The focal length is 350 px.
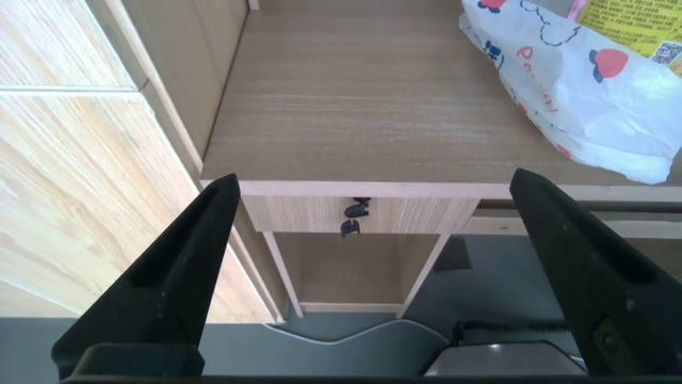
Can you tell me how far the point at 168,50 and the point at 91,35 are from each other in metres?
0.07

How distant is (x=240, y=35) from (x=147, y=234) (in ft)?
0.98

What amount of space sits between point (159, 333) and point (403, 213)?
1.235 ft

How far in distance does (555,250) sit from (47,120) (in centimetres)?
36.5

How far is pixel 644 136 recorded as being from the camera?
318mm

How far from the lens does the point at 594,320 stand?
0.09m

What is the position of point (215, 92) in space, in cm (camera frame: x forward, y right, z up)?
(39.6, -14.2, 12.1)

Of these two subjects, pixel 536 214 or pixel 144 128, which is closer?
pixel 536 214

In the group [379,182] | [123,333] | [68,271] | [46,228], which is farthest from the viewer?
[68,271]

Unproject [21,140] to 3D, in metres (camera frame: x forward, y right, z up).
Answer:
(0.304, -0.282, 0.051)

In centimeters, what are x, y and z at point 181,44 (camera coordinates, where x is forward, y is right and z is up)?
(31.0, -14.3, 13.8)

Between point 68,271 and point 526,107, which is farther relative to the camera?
point 68,271

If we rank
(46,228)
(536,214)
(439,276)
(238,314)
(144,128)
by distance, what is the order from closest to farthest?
1. (536,214)
2. (144,128)
3. (46,228)
4. (238,314)
5. (439,276)

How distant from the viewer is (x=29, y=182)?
14.07 inches

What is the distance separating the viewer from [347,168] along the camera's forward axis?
36.0cm

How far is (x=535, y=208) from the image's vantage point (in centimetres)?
11.3

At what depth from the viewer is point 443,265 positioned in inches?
39.93

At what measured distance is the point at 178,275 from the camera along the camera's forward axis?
0.08 m

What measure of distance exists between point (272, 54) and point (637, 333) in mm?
469

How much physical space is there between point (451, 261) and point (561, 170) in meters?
0.69

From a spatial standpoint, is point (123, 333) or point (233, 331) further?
point (233, 331)

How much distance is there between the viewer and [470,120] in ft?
1.32

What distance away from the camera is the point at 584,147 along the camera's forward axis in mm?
330
